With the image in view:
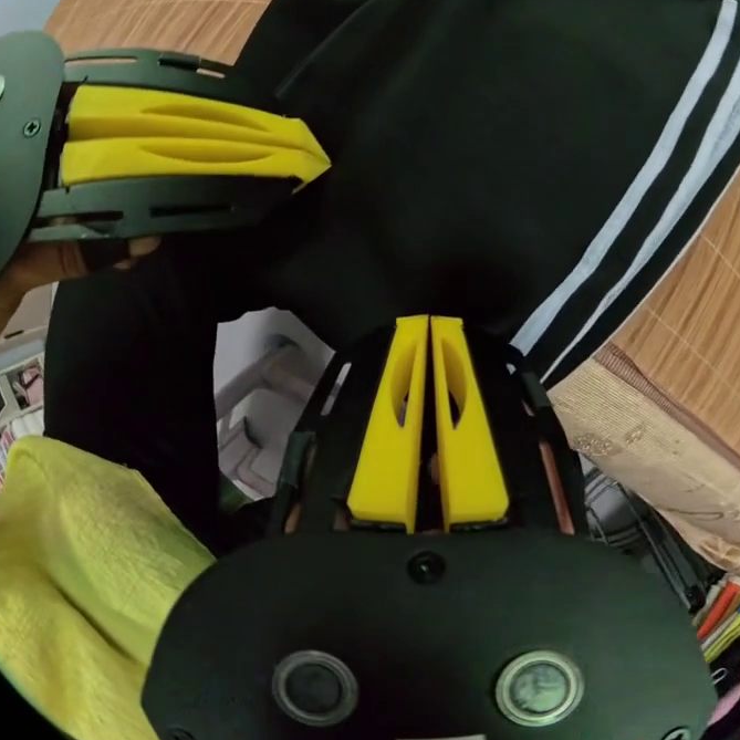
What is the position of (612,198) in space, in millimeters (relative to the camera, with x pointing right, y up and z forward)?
(108, 78, 97)

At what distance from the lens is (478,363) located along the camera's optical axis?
9.2 cm

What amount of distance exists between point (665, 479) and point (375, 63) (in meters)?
0.343

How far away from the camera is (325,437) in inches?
3.15

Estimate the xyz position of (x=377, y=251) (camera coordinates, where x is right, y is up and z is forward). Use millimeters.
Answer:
(2, 57, 143)

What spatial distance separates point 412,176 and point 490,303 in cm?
7.1

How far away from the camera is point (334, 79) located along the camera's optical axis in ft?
0.365

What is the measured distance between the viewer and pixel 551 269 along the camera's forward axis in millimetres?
120

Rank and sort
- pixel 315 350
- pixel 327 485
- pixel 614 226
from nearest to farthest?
pixel 327 485 < pixel 614 226 < pixel 315 350

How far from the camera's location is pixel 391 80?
0.349 ft

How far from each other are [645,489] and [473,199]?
0.272 m

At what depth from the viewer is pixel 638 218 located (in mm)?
92

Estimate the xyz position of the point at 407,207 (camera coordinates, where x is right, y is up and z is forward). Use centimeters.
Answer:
(1.5, 7.4, 12.7)

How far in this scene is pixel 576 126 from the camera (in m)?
0.090

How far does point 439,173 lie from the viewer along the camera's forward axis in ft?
0.382

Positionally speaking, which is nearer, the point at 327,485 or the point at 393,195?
the point at 327,485

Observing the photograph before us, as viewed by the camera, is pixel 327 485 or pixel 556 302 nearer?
pixel 327 485

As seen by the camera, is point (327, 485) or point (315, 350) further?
point (315, 350)

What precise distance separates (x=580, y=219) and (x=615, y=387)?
0.109 meters

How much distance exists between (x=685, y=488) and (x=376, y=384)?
28.3 cm

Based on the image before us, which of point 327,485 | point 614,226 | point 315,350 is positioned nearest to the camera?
point 327,485

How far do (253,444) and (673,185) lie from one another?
998 millimetres

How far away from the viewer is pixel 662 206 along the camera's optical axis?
3.29 inches
